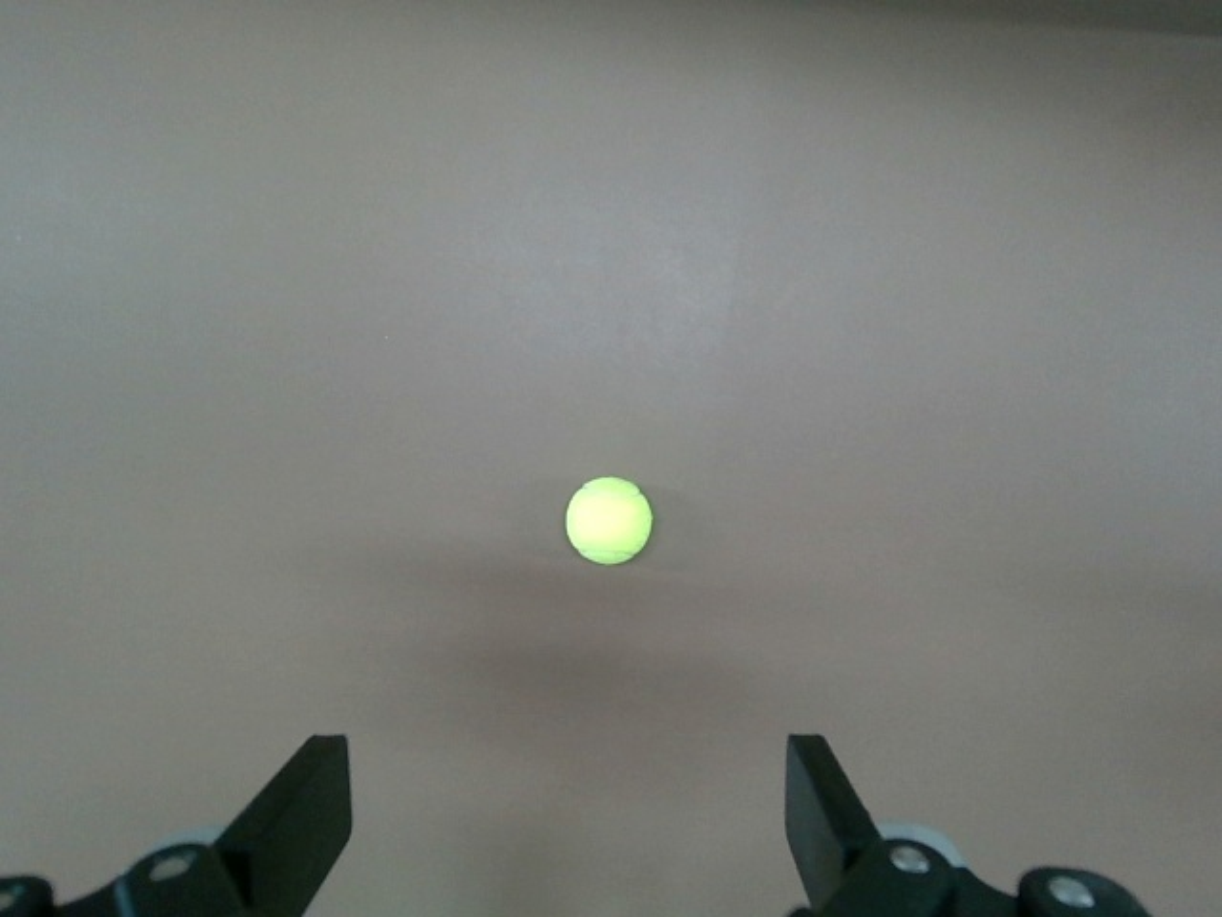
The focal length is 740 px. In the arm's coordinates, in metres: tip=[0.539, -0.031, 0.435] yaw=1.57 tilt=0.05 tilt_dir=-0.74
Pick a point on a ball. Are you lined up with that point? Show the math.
Ball: at (608, 522)
Where the gripper would land: (620, 484)
Offset right in the picture ≈ -0.009 m
Offset up in the picture ≈ -0.026 m
Picture right, in the arm's axes = (cos(yaw), sin(yaw)) = (cos(1.57), sin(1.57)) = (0.001, 1.000)
Picture up, in the arm's axes = (-sin(yaw), cos(yaw)) = (-1.000, 0.001)
Move = offset right * picture right + offset up * picture up = -0.009 * (0.001, 1.000) + (-0.026) * (-1.000, 0.001) = (0.026, -0.009) m
Goal = tip + move = (0.539, -0.031) + (0.026, -0.009) = (0.565, -0.040) m
Length of the move = sqrt(0.026^2 + (-0.009)^2) = 0.028 m
Lined up (within 0.02 m)? 0.028 >= 0.02, so no
